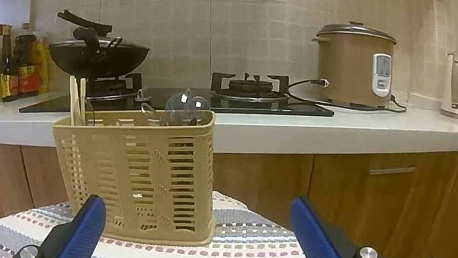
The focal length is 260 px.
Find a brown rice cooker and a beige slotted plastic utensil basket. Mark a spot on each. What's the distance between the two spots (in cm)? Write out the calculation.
Brown rice cooker: pixel (355, 54), depth ≈ 62.9 cm
Beige slotted plastic utensil basket: pixel (150, 173), depth ≈ 26.5 cm
Difference in the image plane ≈ 56.2 cm
Depth difference = 62.9 - 26.5 = 36.4 cm
Distance = √(difference in the image plane² + depth difference²) = √(56.2² + 36.4²) = 67.0 cm
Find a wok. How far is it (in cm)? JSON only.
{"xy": [91, 54], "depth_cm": 58.4}
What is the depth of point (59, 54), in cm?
61.3
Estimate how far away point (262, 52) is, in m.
0.961
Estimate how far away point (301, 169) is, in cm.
46.2
